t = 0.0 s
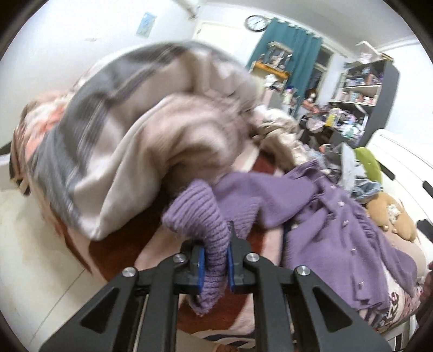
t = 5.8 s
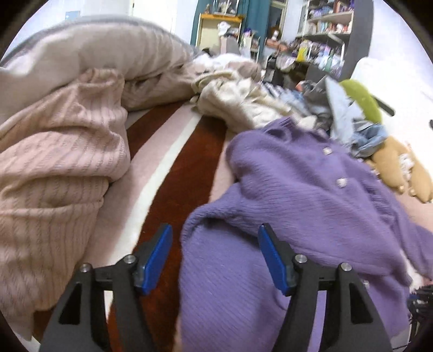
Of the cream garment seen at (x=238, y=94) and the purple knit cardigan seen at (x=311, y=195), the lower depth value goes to the purple knit cardigan.
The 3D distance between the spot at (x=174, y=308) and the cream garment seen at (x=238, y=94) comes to 35 cm.
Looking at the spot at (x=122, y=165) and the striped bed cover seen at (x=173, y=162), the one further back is the striped bed cover seen at (x=173, y=162).
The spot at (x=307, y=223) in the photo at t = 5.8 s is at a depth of 16 cm.
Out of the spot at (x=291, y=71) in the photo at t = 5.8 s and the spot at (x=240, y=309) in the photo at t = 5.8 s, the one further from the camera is the spot at (x=291, y=71) in the photo at t = 5.8 s.
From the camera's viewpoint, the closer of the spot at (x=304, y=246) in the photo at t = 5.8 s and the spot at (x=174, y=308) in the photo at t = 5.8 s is the spot at (x=174, y=308) in the photo at t = 5.8 s.
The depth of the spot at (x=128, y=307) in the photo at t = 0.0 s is 5 cm.
